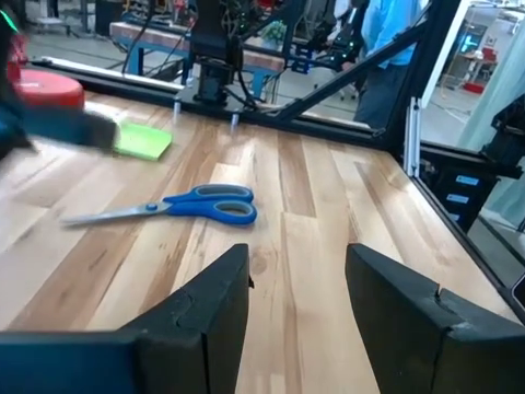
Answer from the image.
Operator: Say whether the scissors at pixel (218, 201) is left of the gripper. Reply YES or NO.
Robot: YES
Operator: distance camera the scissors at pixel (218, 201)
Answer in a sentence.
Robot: In camera coordinates, the scissors at pixel (218, 201) has a depth of 0.378 m.
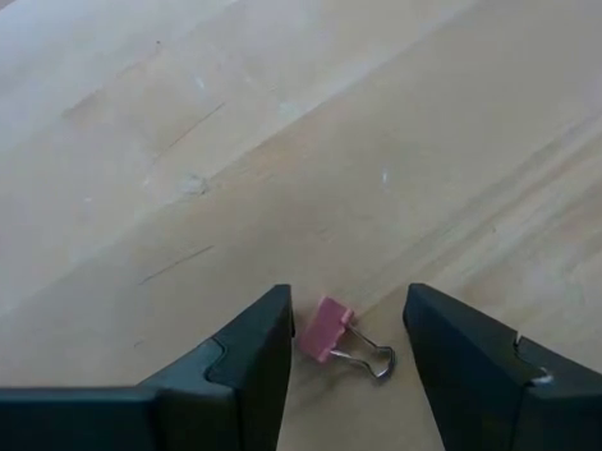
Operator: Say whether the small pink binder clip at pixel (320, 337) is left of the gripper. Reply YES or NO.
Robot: YES
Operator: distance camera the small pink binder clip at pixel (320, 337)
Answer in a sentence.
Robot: In camera coordinates, the small pink binder clip at pixel (320, 337) has a depth of 0.099 m.
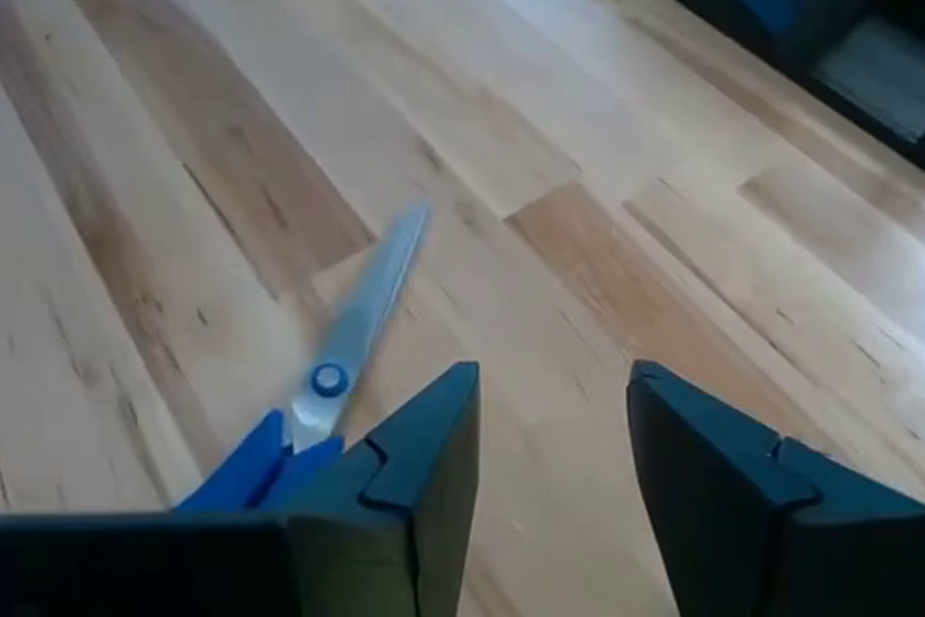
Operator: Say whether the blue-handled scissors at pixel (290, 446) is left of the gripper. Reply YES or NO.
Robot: YES
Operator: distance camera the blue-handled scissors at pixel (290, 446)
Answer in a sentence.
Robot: In camera coordinates, the blue-handled scissors at pixel (290, 446) has a depth of 0.178 m.
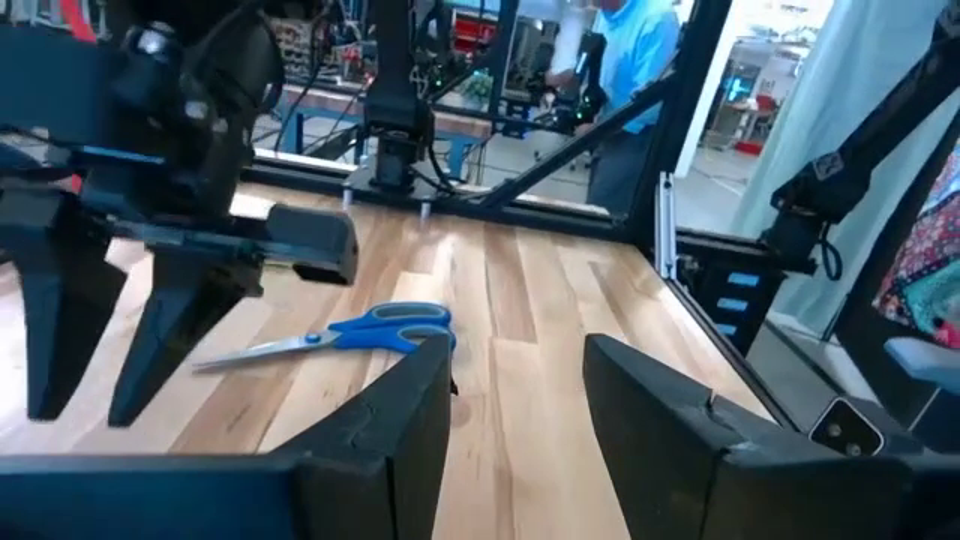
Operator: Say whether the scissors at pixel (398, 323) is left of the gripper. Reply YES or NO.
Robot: YES
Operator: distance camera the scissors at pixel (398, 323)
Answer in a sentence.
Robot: In camera coordinates, the scissors at pixel (398, 323) has a depth of 0.387 m.
